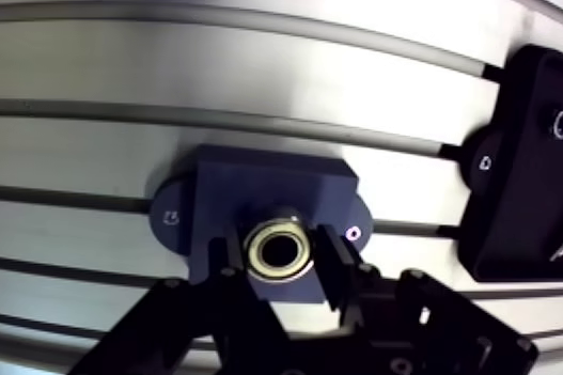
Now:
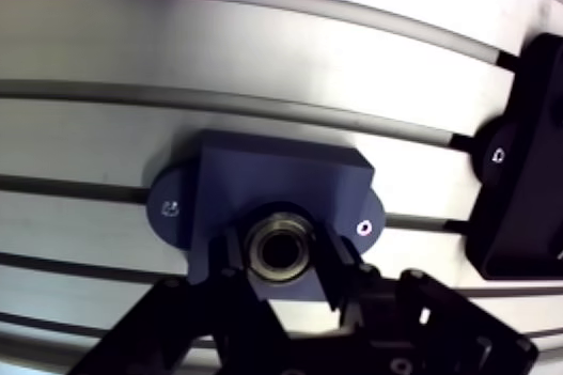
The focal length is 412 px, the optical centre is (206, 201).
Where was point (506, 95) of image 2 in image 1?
[492, 105]
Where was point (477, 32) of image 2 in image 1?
[461, 47]
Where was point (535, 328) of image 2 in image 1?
[531, 330]
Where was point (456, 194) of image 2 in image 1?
[446, 201]
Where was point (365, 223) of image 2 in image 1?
[354, 230]
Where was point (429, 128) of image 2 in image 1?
[418, 139]
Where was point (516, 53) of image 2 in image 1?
[501, 66]
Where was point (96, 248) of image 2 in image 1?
[108, 255]
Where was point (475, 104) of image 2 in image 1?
[462, 115]
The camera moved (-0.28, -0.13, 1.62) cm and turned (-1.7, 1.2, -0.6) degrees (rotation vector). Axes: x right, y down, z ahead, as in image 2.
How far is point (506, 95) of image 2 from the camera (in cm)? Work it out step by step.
Match in image 1: (492, 105)
Lens distortion: too large to triangulate
Depth by eye ≈ 17.0 cm
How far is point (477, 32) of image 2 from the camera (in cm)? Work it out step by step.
Match in image 1: (461, 47)
Lens distortion: too large to triangulate
Depth by eye ≈ 15.6 cm
